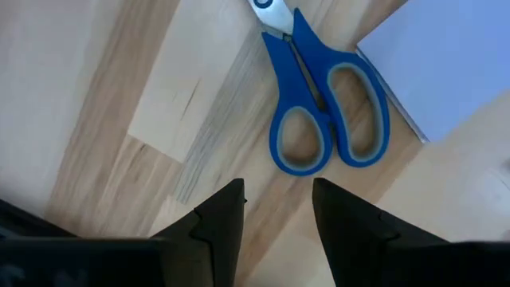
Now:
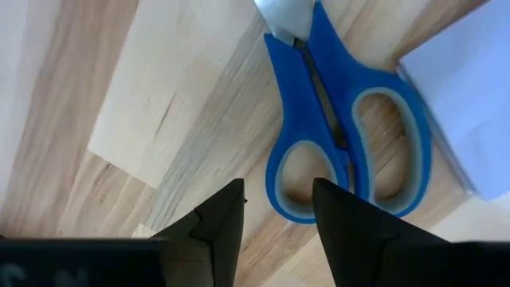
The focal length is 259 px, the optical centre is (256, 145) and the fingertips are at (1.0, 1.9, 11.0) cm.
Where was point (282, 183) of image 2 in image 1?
[282, 144]
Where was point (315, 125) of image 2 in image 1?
[303, 96]
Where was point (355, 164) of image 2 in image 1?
[334, 123]
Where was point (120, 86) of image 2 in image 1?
[156, 80]
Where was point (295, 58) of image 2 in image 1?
[284, 47]
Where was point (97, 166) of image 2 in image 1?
[134, 147]
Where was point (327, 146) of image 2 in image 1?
[314, 111]
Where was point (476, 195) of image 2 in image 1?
[428, 143]
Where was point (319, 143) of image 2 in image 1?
[307, 109]
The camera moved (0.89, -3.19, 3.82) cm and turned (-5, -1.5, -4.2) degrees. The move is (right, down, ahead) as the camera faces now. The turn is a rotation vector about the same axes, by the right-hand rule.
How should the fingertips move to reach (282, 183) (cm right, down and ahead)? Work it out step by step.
In image 1: (282, 144)
Lens distortion: small
Corrected for the turn = (282, 144) rotated by (5, 1.5, 4.2) degrees = (290, 123)
Disparity in y = 123 - 183 = -60 px
Pixels from centre = 123 - 145 = -22 px
Depth = (focal length * move down - pixels from centre * move ahead) / disparity = (259 * (-3.19) - (-22) * 3.82) / (-60) = (-826.21 - (-84.04)) / (-60) = -742.17 / (-60) = 12.4 cm
Right of the camera = (x - centre x) * depth / focal length = (282 - 256) * 12.4 / 259 = 1.2 cm
Down from the camera = (y - centre y) * depth / focal length = (183 - 145) * 12.4 / 259 = 1.8 cm
From the fingertips = (right, down, depth) - fingertips = (1.2, 1.8, 12.4) - (1.0, 1.9, 11.0) = (0.2, -0.1, 1.4) cm
If I closed now, would that point be between the fingertips? maybe
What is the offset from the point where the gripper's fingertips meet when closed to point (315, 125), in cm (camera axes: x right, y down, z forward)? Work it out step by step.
In image 1: (303, 96)
Lens distortion: small
Corrected for the turn = (303, 96) rotated by (5, 1.5, 4.2) degrees = (315, 76)
Disparity in y = 76 - 125 = -49 px
Pixels from centre = 76 - 145 = -69 px
Depth = (focal length * move down - pixels from centre * move ahead) / disparity = (259 * (-3.19) - (-69) * 3.82) / (-49) = (-826.21 - (-263.58)) / (-49) = -562.63 / (-49) = 11.5 cm
Right of the camera = (x - centre x) * depth / focal length = (315 - 256) * 11.5 / 259 = 2.6 cm
Down from the camera = (y - centre y) * depth / focal length = (125 - 145) * 11.5 / 259 = -0.9 cm
From the fingertips = (right, down, depth) - fingertips = (2.6, -0.9, 11.5) - (1.0, 1.9, 11.0) = (1.6, -2.8, 0.5) cm
If I closed now, would that point be between the fingertips? no
